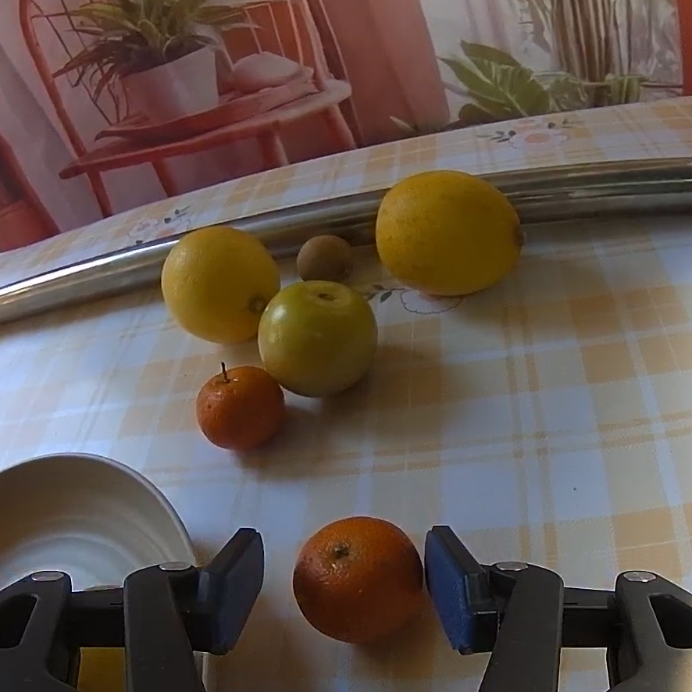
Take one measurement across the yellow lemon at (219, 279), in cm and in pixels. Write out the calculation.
Actual size ≈ 5.3 cm
Endpoints: (191, 333), (244, 233)
Apparent size = √((244 − 191)² + (333 − 233)²) = 113 px
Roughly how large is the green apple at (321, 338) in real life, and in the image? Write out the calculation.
Actual size ≈ 4.6 cm
Endpoints: (258, 338), (376, 338)
Apparent size = 376 − 258 = 118 px
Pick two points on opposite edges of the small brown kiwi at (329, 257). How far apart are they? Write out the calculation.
Actual size ≈ 2.8 cm
Endpoints: (297, 256), (352, 259)
Apparent size = √((352 − 297)² + (259 − 256)²) = 55 px
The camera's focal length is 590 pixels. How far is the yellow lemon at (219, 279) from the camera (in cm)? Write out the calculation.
Distance from the camera = focal length × actual size / apparent size = 590 × 5.3 / 113 = 27.7 cm
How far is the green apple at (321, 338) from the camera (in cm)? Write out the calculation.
Distance from the camera = focal length × actual size / apparent size = 590 × 4.6 / 118 = 23.0 cm
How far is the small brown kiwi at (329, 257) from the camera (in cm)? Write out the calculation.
Distance from the camera = focal length × actual size / apparent size = 590 × 2.8 / 55 = 30.0 cm
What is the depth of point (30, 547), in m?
0.232
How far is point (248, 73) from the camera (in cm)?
63.7
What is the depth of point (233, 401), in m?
0.224
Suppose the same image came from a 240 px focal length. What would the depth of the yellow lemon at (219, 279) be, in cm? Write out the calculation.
Distance from the camera = focal length × actual size / apparent size = 240 × 5.3 / 113 = 11.3 cm
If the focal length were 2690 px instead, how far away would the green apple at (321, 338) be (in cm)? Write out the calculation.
Distance from the camera = focal length × actual size / apparent size = 2690 × 4.6 / 118 = 104.9 cm
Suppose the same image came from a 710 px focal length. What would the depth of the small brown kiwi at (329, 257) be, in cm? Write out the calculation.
Distance from the camera = focal length × actual size / apparent size = 710 × 2.8 / 55 = 36.1 cm
